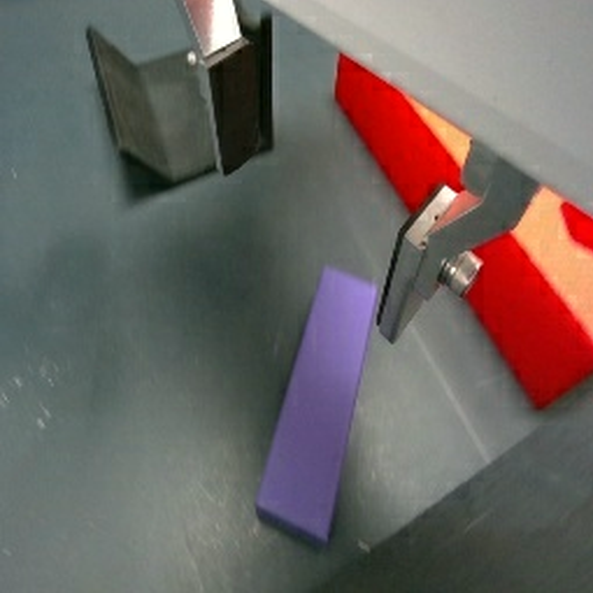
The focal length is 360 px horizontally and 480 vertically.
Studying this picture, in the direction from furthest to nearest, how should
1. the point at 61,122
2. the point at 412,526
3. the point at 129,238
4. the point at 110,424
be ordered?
1. the point at 61,122
2. the point at 129,238
3. the point at 110,424
4. the point at 412,526

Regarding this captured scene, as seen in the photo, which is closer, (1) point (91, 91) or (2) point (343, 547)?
(2) point (343, 547)

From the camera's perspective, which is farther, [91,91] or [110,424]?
[91,91]

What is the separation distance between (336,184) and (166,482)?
0.592 feet

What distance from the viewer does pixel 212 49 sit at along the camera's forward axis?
13.7cm

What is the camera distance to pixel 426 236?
11.0 cm

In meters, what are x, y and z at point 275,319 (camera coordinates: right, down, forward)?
(-0.012, 0.010, 0.212)

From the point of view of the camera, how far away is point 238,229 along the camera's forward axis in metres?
0.241

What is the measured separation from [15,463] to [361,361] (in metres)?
0.173

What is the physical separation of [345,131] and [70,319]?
0.713 feet

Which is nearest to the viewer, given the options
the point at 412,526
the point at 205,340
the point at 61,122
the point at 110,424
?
the point at 412,526

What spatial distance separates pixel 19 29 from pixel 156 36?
5.15 inches

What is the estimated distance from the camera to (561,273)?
171 millimetres

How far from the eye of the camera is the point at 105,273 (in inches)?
8.74

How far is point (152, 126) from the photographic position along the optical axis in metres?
0.268

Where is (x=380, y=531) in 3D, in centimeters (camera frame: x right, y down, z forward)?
(3.8, 8.1, 16.6)

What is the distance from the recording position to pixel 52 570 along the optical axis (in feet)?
0.505

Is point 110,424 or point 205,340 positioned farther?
point 205,340

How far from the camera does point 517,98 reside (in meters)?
0.062

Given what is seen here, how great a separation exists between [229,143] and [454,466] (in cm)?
15.9

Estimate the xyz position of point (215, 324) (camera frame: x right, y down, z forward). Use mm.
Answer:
(-47, 12, 210)

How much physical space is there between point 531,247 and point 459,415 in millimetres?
72

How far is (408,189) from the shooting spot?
0.812 ft
